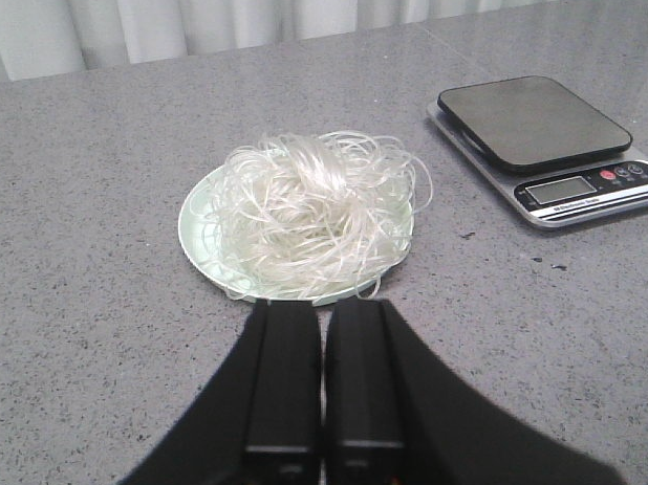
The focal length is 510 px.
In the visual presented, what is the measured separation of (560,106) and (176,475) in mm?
522

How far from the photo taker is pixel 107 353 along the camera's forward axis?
0.335m

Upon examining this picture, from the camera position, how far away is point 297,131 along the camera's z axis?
53.3 centimetres

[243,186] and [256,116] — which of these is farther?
[256,116]

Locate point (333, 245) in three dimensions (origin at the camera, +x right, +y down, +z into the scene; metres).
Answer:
(0.007, 0.002, 0.349)

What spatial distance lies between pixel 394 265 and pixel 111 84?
1.416ft

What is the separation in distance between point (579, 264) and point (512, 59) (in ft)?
1.236

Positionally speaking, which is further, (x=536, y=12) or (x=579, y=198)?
(x=536, y=12)

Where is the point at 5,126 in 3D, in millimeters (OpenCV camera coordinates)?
(-335, -123, 542)

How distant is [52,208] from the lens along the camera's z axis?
1.450 feet

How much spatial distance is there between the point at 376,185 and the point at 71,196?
0.272m

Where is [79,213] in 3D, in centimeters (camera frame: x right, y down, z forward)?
(-20.7, -2.5, 43.7)

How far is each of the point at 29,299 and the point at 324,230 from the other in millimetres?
214

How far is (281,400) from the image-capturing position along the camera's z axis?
8.3 cm

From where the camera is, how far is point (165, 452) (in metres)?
0.070

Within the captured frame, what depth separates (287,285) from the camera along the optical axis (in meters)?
0.347

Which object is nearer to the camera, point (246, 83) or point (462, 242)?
point (462, 242)

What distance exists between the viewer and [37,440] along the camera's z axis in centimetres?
29.5

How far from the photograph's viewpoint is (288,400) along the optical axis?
0.083 meters

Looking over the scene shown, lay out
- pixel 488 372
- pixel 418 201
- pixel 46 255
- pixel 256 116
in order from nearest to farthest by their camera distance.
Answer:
pixel 488 372 < pixel 46 255 < pixel 418 201 < pixel 256 116

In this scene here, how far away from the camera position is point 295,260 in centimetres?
34.9

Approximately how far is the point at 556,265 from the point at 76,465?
341 millimetres

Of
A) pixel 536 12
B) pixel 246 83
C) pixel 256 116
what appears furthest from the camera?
pixel 536 12
